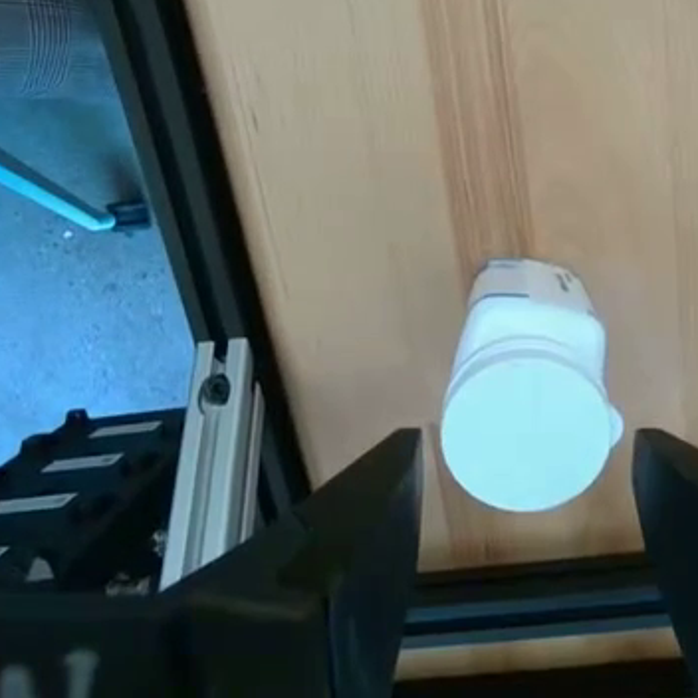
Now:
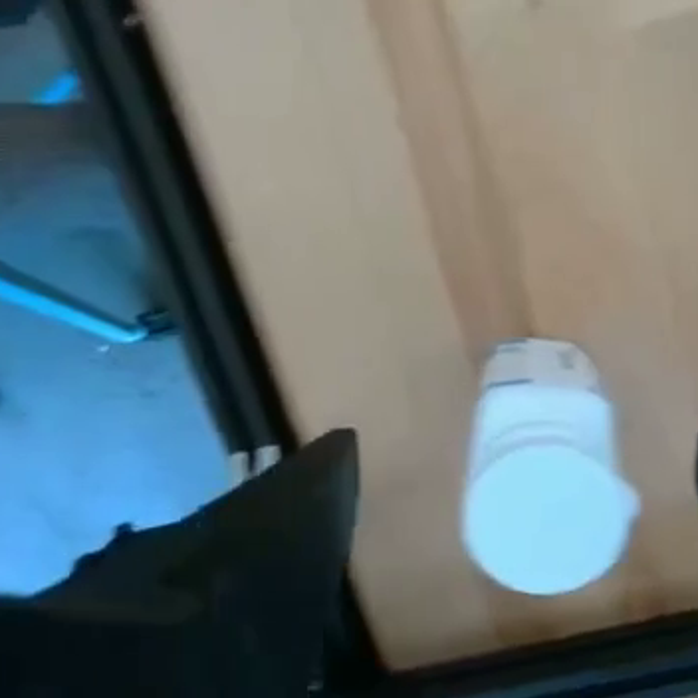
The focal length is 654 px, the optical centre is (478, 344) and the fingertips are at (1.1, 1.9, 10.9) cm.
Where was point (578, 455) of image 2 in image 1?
[569, 373]
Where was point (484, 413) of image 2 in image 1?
[477, 321]
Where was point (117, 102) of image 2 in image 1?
out of view
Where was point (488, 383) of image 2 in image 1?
[483, 293]
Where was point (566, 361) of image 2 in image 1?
[561, 284]
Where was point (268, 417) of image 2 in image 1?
[242, 310]
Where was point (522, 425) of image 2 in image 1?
[514, 337]
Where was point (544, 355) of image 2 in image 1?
[540, 275]
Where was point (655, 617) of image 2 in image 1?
[609, 555]
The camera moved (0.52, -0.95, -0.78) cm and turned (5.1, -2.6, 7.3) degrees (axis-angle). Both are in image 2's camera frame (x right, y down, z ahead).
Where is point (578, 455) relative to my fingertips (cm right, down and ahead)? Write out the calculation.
In image 1: (569, 373)
Lens distortion: small
Without the rotation = (569, 373) rotated by (-5.1, 2.6, -7.3) degrees = (607, 418)
Shift in y = 418 - 455 = -37 px
Pixels from centre = 418 - 344 = 74 px
Depth = (focal length * move down - pixels from centre * move ahead) / shift = (654 * (-0.95) - 74 * (-0.78)) / (-37) = (-621.3 - (-57.72)) / (-37) = -563.58 / (-37) = 15.2 cm
Right of the camera = (x - centre x) * depth / focal length = (578 - 478) * 15.2 / 654 = 2.3 cm
Down from the camera = (y - centre y) * depth / focal length = (455 - 344) * 15.2 / 654 = 2.6 cm
Offset = (right, down, depth) - fingertips = (2.3, 2.6, 15.2) - (1.1, 1.9, 10.9) = (1.2, 0.7, 4.3) cm
Is that point where the fingertips would close? no
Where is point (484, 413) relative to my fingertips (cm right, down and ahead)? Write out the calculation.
In image 1: (477, 321)
Lens distortion: small
Without the rotation = (477, 321) rotated by (-5.1, 2.6, -7.3) degrees = (507, 378)
Shift in y = 378 - 413 = -35 px
Pixels from centre = 378 - 344 = 34 px
Depth = (focal length * move down - pixels from centre * move ahead) / shift = (654 * (-0.95) - 34 * (-0.78)) / (-35) = (-621.3 - (-26.52)) / (-35) = -594.78 / (-35) = 17.0 cm
Right of the camera = (x - centre x) * depth / focal length = (484 - 478) * 17.0 / 654 = 0.2 cm
Down from the camera = (y - centre y) * depth / focal length = (413 - 344) * 17.0 / 654 = 1.8 cm
Offset = (right, down, depth) - fingertips = (0.2, 1.8, 17.0) - (1.1, 1.9, 10.9) = (-0.9, -0.1, 6.1) cm
Is that point where the fingertips would close? no
